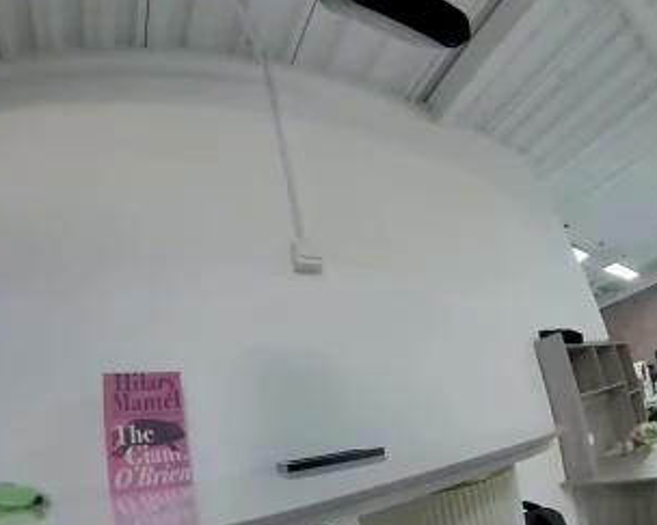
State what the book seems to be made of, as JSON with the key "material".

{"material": "paper"}

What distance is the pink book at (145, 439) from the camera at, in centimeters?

Approx. 51.0 cm.

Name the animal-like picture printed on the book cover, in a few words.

A dark pig-like animal

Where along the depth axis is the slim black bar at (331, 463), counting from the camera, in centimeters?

Approx. 53.2 cm.

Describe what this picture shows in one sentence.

A tilted view of an indoor space shows a glossy white surface with a pink book and a slim black bar on it, a white wall behind, a ribbed ceiling above and a shelf unit to the right.

